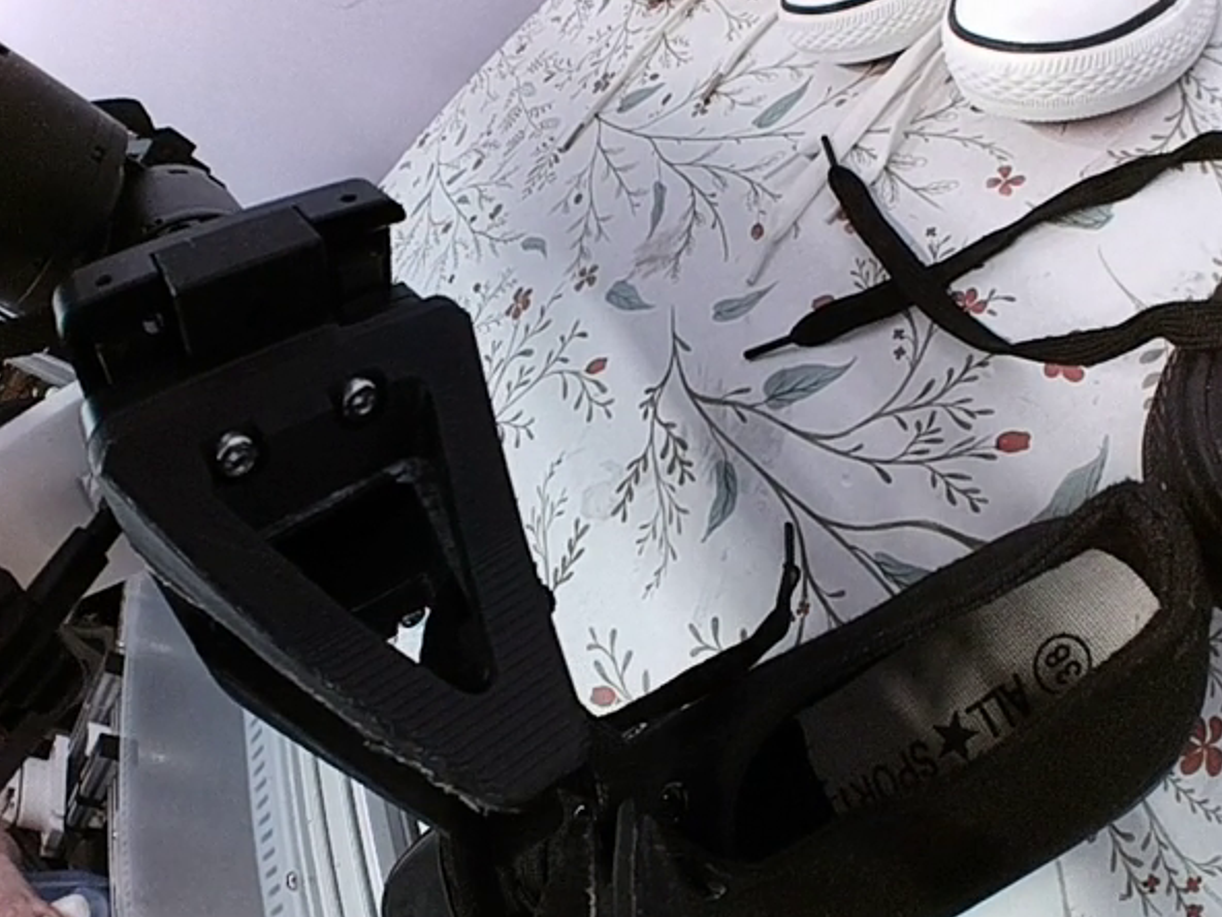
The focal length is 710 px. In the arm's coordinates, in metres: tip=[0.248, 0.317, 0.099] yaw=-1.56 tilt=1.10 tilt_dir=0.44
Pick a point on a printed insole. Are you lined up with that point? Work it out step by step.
Printed insole: at (948, 697)
Spot straight below the gripper: (716, 840)
Gap right in the picture ≈ 0.034 m
Gap up in the picture ≈ 0.025 m
Picture right, in the arm's axes = (cos(yaw), sin(yaw)) = (cos(-1.56), sin(-1.56)) = (0.011, -1.000)
Picture up, in the arm's axes = (-sin(yaw), cos(yaw)) = (1.000, 0.011)
Move = gap right × picture right + gap up × picture up = 0.034 × (0.011, -1.000) + 0.025 × (1.000, 0.011) = (0.025, -0.034) m
Goal = tip + move = (0.248, 0.317) + (0.025, -0.034) = (0.273, 0.283) m
Length of the move = √(0.025² + (-0.034)²) = 0.042 m
Lined up (within 0.02 m)? 0.042 ≥ 0.02, so no
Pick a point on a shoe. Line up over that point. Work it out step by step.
Shoe: at (1031, 56)
Spot straight below the gripper: (716, 840)
Gap right in the picture ≈ 0.117 m
Gap up in the picture ≈ 0.174 m
Picture right, in the arm's axes = (cos(yaw), sin(yaw)) = (cos(-1.56), sin(-1.56)) = (0.011, -1.000)
Picture up, in the arm's axes = (-sin(yaw), cos(yaw)) = (1.000, 0.011)
Move = gap right × picture right + gap up × picture up = 0.117 × (0.011, -1.000) + 0.174 × (1.000, 0.011) = (0.175, -0.115) m
Goal = tip + move = (0.248, 0.317) + (0.175, -0.115) = (0.423, 0.202) m
Length of the move = √(0.175² + (-0.115)²) = 0.209 m
Lined up before the move (within 0.02 m)? 0.209 ≥ 0.02, so no
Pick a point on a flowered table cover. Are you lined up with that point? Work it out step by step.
Flowered table cover: at (665, 453)
Spot straight below the gripper: (716, 840)
Gap right in the picture ≈ -0.048 m
Gap up in the picture ≈ 0.128 m
Picture right, in the arm's axes = (cos(yaw), sin(yaw)) = (cos(-1.56), sin(-1.56)) = (0.011, -1.000)
Picture up, in the arm's axes = (-sin(yaw), cos(yaw)) = (1.000, 0.011)
Move = gap right × picture right + gap up × picture up = -0.048 × (0.011, -1.000) + 0.128 × (1.000, 0.011) = (0.127, 0.049) m
Goal = tip + move = (0.248, 0.317) + (0.127, 0.049) = (0.375, 0.366) m
Length of the move = √(0.127² + 0.049²) = 0.136 m
Lined up (within 0.02 m)? 0.136 ≥ 0.02, so no
